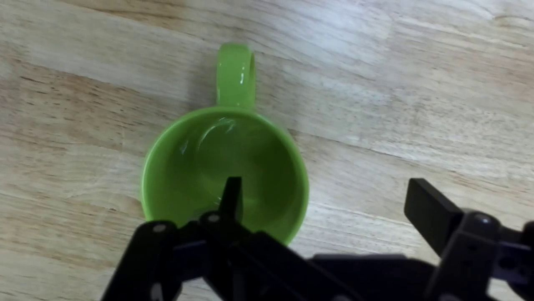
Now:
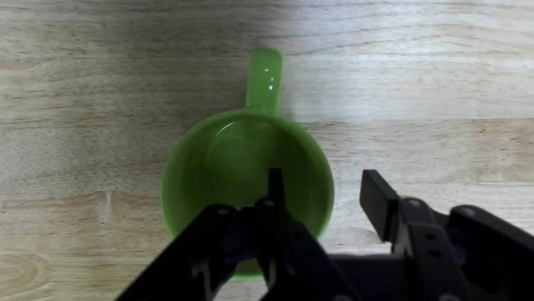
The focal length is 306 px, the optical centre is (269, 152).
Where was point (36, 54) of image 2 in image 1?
out of view
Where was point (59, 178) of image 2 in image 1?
out of view
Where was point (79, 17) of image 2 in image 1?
out of view
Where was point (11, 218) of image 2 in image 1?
out of view
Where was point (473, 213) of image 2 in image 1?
on the gripper
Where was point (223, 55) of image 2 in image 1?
out of view
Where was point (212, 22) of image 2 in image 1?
out of view
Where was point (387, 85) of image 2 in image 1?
[183, 65]
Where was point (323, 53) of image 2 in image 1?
[126, 16]
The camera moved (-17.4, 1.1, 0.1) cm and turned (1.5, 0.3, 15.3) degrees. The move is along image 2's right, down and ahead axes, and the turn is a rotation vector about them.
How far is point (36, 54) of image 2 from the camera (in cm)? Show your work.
In image 1: out of view, so can't triangulate
Depth ≈ 22.9 cm
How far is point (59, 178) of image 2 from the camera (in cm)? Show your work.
In image 1: out of view, so can't triangulate
Depth ≈ 24.2 cm
